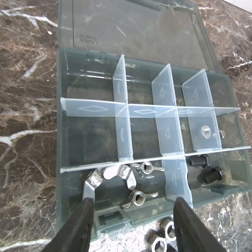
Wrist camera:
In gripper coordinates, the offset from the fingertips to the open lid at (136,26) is 1.0 cm to the right, 12.6 cm up and 26.8 cm forward.
